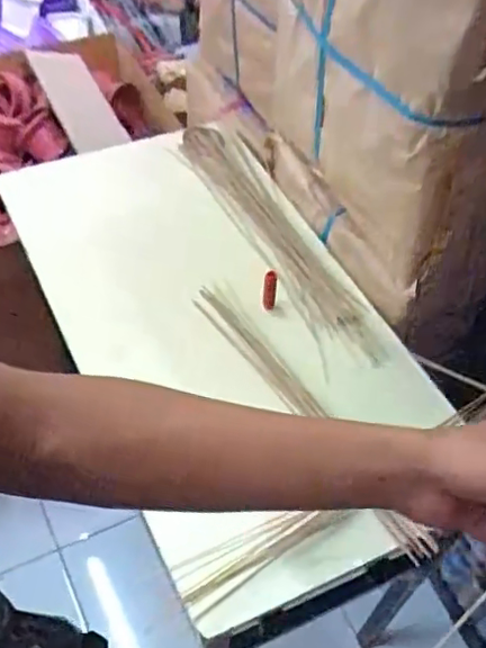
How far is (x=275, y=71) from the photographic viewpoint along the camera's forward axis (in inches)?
43.31

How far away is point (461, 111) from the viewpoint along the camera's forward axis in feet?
2.294

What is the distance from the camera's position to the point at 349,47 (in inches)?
30.00

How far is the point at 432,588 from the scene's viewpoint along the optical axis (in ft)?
4.182

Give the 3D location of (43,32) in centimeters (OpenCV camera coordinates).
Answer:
(-50.4, -71.8, 183.1)

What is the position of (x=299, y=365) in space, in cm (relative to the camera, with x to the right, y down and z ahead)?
(8.0, 6.3, 89.9)

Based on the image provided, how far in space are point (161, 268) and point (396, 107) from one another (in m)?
0.406

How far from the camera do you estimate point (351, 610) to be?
1321 millimetres

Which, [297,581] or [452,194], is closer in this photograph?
[297,581]

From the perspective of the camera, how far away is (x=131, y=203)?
3.578 ft

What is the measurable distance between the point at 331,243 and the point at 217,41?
1.716 feet

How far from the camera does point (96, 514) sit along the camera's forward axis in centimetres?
144.8

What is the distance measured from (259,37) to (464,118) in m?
0.524

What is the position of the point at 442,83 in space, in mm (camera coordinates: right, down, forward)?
(200, -230, 692)

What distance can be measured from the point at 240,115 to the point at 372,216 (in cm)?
48.8

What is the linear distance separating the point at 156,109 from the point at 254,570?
1262 mm

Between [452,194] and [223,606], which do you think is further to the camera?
[452,194]

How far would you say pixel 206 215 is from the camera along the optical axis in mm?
1047

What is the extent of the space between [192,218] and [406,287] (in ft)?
1.179

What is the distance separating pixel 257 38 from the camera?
113.5cm
